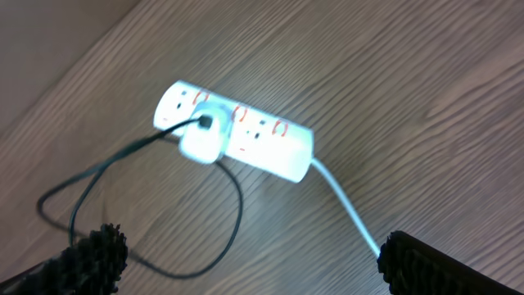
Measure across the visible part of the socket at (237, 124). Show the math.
Actual span ~ 6.7 cm
Edge pixels: (225, 155), (245, 105)
Span in the image = sqrt((245 - 225)**2 + (155 - 105)**2) = 54 px
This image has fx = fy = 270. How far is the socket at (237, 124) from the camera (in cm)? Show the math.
Distance from the camera = focal length * actual span / span in the image = 270 * 6.7 / 54 = 33.5 cm
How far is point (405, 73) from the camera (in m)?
0.328
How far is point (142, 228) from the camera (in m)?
0.368
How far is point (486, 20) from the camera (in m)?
0.318
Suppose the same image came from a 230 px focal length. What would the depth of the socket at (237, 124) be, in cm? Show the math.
Distance from the camera = focal length * actual span / span in the image = 230 * 6.7 / 54 = 28.5 cm
